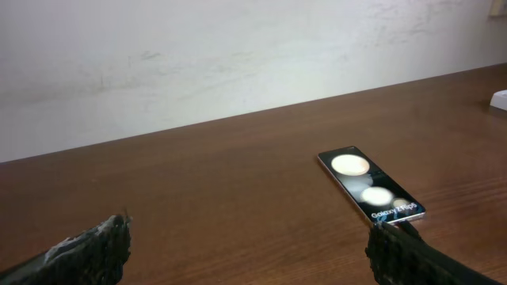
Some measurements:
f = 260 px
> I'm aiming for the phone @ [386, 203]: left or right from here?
Right.
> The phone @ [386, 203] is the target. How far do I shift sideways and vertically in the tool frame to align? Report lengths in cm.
17 centimeters right; 14 centimeters down.
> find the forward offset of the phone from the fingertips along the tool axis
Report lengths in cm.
Approx. 19 centimeters.
